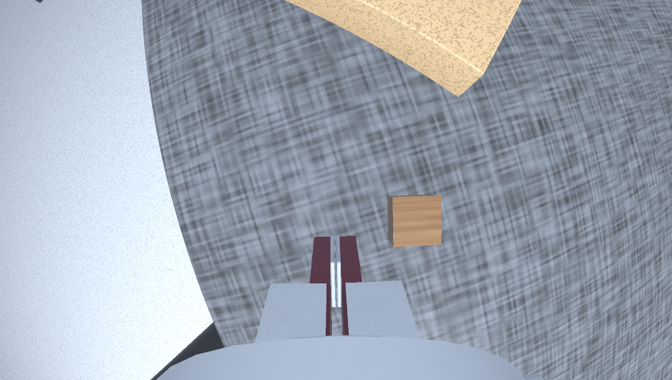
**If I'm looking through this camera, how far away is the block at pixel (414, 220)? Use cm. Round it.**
Approx. 14 centimeters.

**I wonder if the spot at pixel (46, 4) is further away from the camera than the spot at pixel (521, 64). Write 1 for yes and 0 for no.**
1

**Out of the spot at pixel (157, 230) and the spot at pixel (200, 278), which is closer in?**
The spot at pixel (200, 278).

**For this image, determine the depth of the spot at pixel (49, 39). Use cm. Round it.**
Approx. 112 centimeters.

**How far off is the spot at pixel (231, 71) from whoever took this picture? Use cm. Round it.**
Approx. 17 centimeters.

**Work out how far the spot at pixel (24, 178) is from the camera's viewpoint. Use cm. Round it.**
Approx. 112 centimeters.

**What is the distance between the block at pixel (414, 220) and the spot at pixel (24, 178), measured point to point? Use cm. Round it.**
Approx. 199 centimeters.

